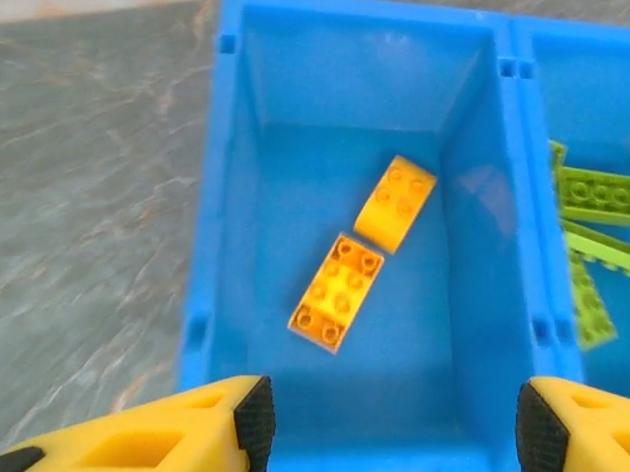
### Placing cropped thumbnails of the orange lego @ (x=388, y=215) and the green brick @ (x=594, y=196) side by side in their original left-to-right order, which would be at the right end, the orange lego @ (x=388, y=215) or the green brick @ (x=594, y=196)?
The green brick

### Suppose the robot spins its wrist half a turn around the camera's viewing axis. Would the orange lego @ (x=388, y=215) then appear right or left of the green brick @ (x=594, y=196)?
Right

